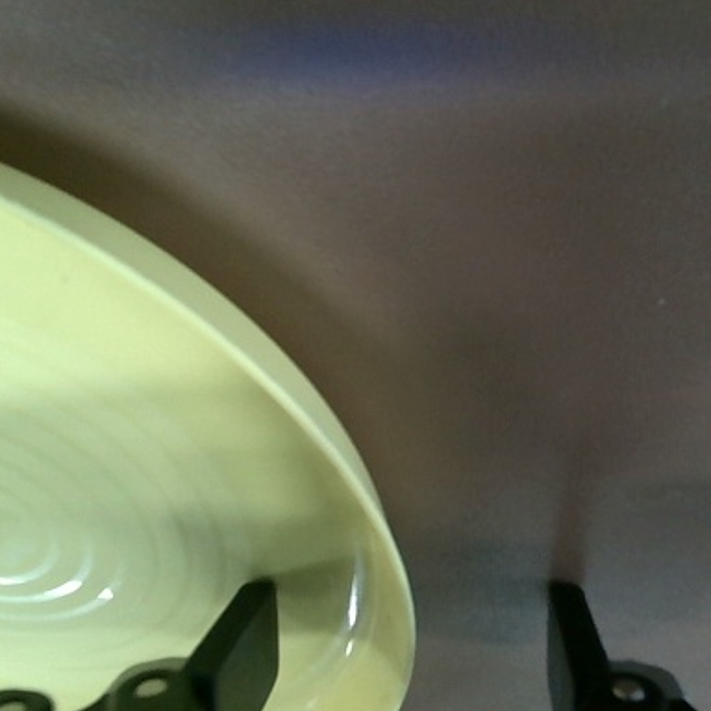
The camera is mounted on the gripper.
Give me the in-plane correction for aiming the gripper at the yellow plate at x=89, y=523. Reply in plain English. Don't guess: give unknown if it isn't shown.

That's 0.061 m left and 0.031 m up.

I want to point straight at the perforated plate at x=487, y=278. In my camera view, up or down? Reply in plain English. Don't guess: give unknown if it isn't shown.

unknown

